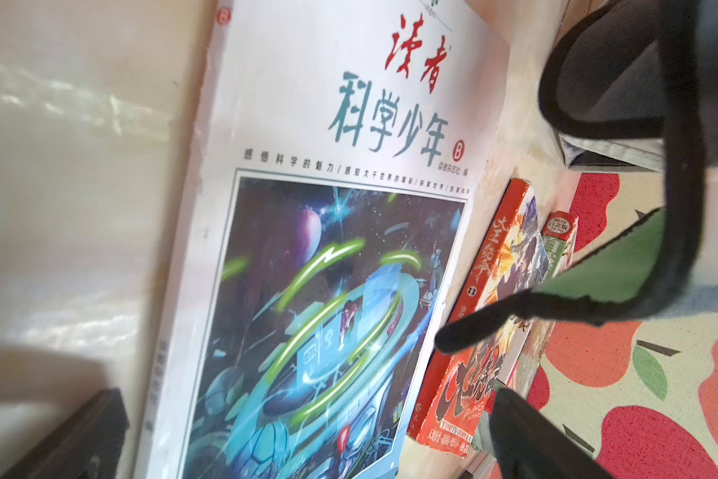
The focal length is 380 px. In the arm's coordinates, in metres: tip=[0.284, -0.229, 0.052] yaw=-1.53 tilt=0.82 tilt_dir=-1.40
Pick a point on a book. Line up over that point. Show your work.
Book: at (357, 65)
Where the gripper would land: (222, 330)
Gap right in the image ≈ 0.060 m
Gap up in the image ≈ 0.071 m
Image right, in the arm's axes = (cos(yaw), sin(yaw)) = (cos(-1.53), sin(-1.53)) = (0.041, -0.999)
Image up, in the arm's axes = (-sin(yaw), cos(yaw)) = (0.999, 0.041)
Move = gap right × image right + gap up × image up = 0.060 × (0.041, -0.999) + 0.071 × (0.999, 0.041) = (0.073, -0.057) m
Target = tip + move = (0.284, -0.229) + (0.073, -0.057) = (0.357, -0.286) m
Length of the move = √(0.073² + (-0.057)²) = 0.093 m
Lined up before moving (within 0.02 m)? 0.093 ≥ 0.02, so no
